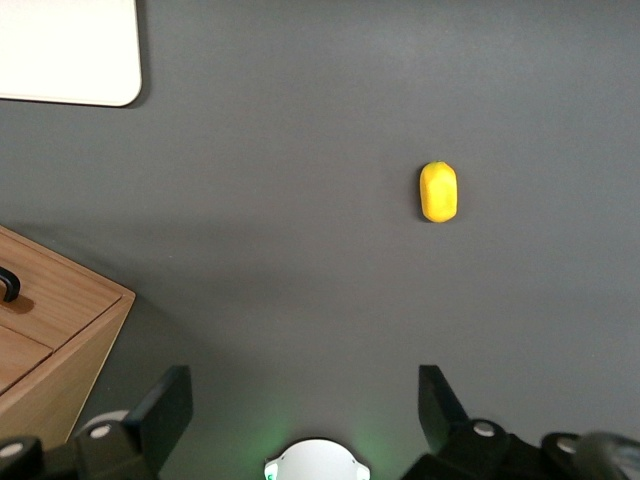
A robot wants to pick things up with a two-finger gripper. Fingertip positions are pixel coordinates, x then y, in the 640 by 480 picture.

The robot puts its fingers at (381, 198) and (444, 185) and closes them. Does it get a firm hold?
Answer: No

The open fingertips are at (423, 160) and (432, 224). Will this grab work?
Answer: Yes

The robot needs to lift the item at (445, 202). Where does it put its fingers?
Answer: [[405, 193], [464, 188]]

